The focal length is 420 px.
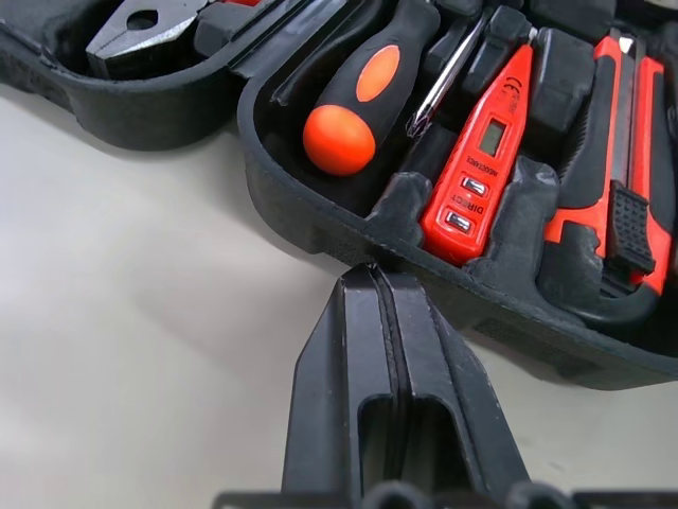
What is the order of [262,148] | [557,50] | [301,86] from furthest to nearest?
[557,50], [301,86], [262,148]

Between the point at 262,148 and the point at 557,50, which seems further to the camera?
the point at 557,50

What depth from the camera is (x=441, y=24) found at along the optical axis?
14.7 centimetres

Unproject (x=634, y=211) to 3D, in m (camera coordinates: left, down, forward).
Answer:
(-0.083, -0.012, 0.117)

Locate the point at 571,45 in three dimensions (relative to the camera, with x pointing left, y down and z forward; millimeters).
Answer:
(-85, -77, 152)

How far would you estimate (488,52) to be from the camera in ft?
0.47

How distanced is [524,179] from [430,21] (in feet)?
0.21

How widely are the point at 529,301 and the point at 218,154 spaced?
0.09 metres

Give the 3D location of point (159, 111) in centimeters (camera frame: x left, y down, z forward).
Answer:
(4.6, -3.7, 10.7)

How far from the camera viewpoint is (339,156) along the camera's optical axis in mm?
111

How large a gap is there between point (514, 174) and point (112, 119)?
0.356 ft

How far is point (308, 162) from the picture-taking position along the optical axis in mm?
119

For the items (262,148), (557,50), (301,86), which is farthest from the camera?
(557,50)

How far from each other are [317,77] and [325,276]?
0.191 ft

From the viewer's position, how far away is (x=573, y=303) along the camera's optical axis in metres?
0.10

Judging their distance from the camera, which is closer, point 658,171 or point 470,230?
point 470,230

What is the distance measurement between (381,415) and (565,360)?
0.07m

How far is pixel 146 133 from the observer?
112 millimetres

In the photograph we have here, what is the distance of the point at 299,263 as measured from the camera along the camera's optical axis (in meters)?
0.11

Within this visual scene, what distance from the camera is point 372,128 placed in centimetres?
11.3

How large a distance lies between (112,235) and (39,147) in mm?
35

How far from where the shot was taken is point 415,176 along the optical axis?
109 millimetres

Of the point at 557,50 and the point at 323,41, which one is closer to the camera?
the point at 323,41
